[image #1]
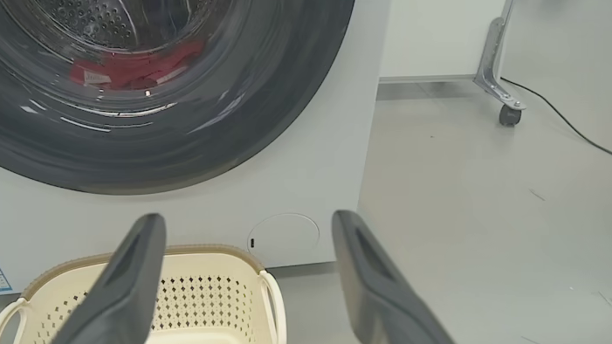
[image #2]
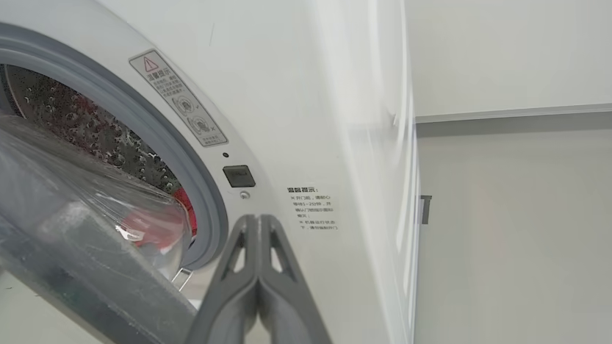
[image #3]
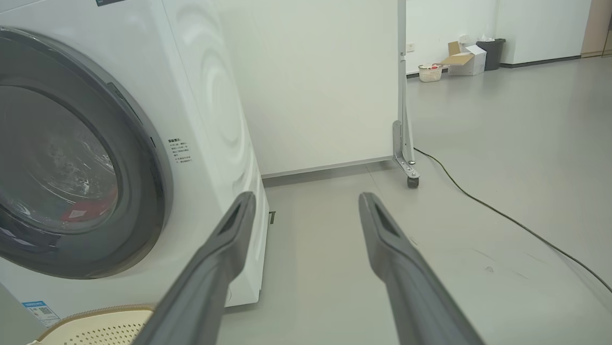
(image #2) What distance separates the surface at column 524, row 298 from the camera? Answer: 573 mm.
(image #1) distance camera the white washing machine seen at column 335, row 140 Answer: 514 mm.
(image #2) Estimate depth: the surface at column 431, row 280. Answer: 631 mm.
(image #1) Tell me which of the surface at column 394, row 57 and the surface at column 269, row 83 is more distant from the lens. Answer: The surface at column 394, row 57.
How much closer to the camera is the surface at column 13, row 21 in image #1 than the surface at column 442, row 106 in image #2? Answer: 418 mm.
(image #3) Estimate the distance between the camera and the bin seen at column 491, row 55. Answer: 2575 mm.
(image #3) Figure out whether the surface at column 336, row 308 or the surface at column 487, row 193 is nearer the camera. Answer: The surface at column 336, row 308.
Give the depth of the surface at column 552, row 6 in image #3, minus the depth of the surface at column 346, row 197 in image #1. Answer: 1608 mm.
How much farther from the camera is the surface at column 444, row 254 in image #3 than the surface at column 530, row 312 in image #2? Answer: 124 mm.
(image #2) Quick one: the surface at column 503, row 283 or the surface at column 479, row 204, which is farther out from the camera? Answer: The surface at column 479, row 204.
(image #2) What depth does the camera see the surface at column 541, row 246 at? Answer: 641 mm.
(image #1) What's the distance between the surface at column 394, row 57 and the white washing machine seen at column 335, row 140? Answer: 667 mm.
